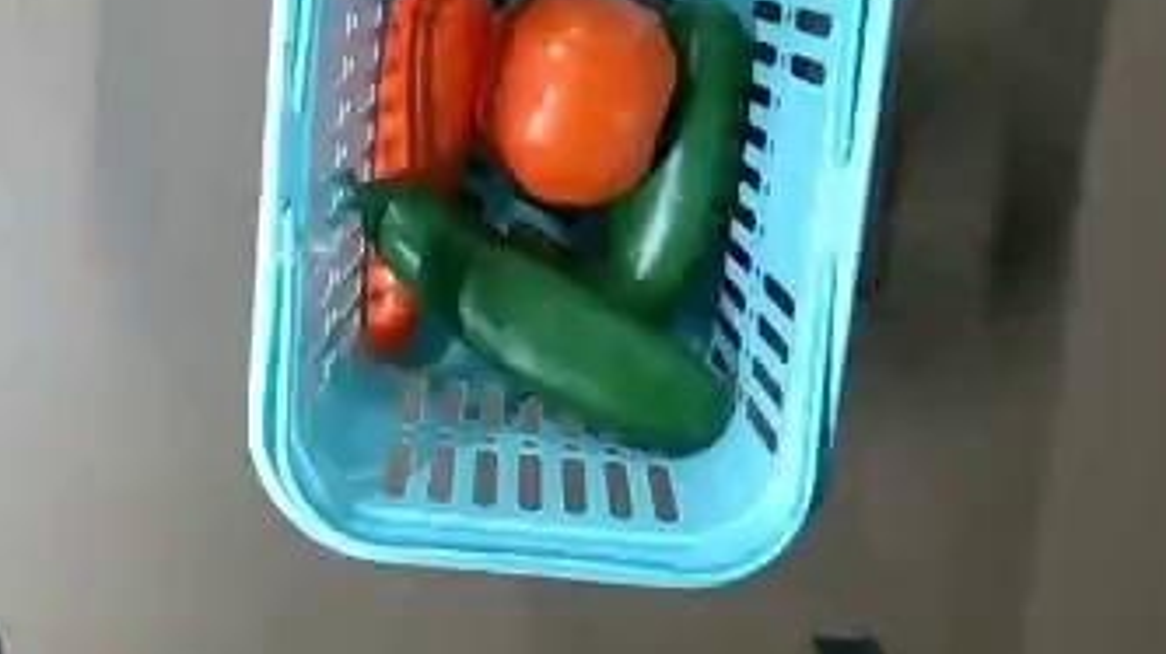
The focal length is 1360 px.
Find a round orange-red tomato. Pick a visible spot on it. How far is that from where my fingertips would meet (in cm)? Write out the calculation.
Where the fingertips would meet: pixel (416, 648), depth ≈ 15.6 cm
Round orange-red tomato: pixel (579, 92), depth ≈ 52.0 cm
Ahead = object depth − fingertip depth = 52.0 − 15.6 = 36.4 cm
Right of the fingertips ≈ 4.2 cm
Down from the fingertips ≈ -8.6 cm
Total distance = √(ahead² + right² + down²) = √(36.4² + 4.2² + (-8.6)²) = 37.6 cm
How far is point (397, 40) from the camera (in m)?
0.557
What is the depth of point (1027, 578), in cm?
62.8
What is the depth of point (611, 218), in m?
0.577
